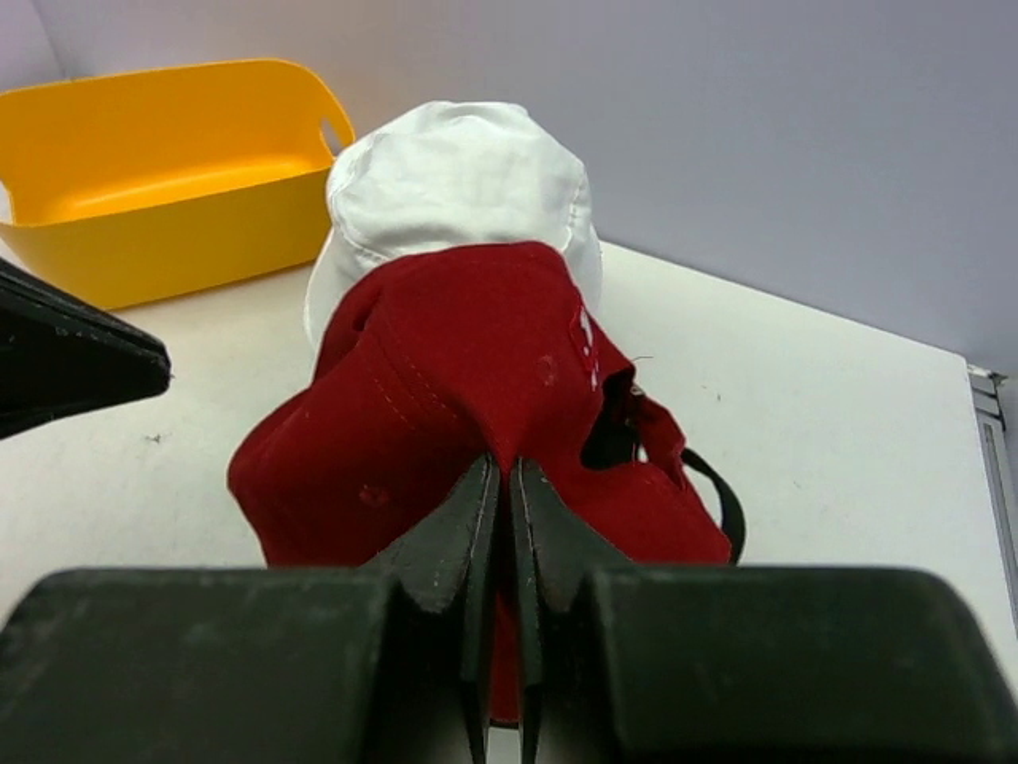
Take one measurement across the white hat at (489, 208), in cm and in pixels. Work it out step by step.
Actual size ≈ 15.9 cm
Edges: (331, 231), (588, 195)
Apparent size = sqrt((588 - 331)^2 + (231 - 195)^2) = 260 px
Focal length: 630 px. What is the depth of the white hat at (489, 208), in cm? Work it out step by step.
Depth = focal length * actual size / apparent size = 630 * 15.9 / 260 = 38.5 cm
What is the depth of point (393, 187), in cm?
36.0
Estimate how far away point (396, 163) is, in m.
0.366
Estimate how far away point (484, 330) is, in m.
0.160
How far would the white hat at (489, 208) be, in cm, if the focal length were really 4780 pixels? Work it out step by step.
Depth = focal length * actual size / apparent size = 4780 * 15.9 / 260 = 292.3 cm
